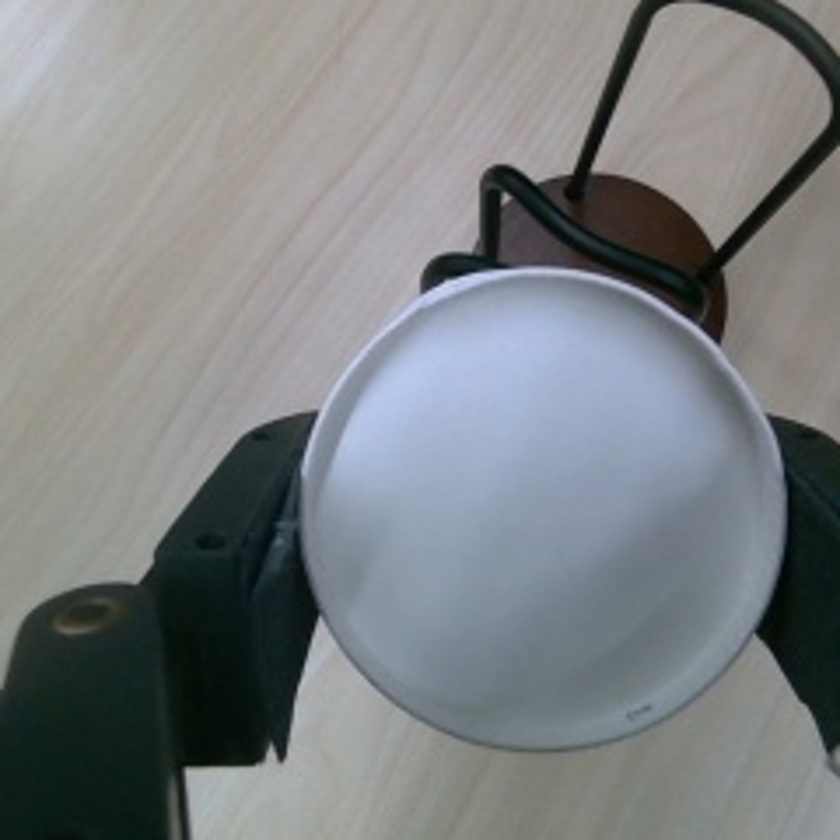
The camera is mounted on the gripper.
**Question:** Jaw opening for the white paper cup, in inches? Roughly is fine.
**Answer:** Roughly 2 inches.

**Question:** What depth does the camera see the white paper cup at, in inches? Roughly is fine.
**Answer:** Roughly 3 inches.

